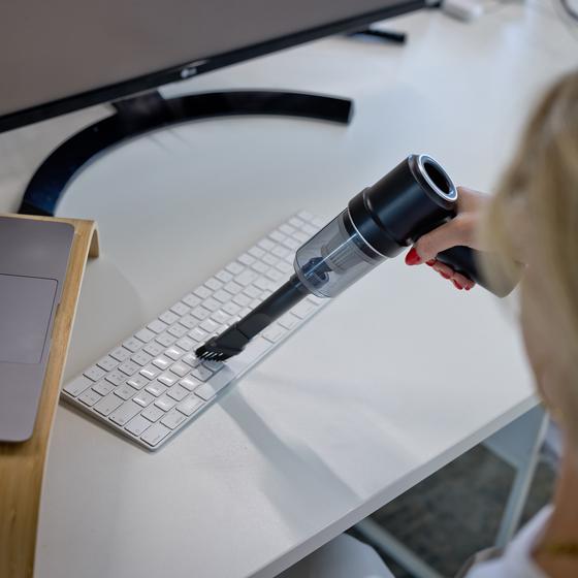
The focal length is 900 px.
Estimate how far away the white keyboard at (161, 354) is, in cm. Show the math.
Endpoints: (76, 405), (320, 223)
True size ≈ 28.9 cm
Size in the image = sqrt((320 - 76)^2 + (405 - 223)^2) = 304 px
Distance = focal length * true size / size in the image = 900 * 28.9 / 304 = 85.6 cm
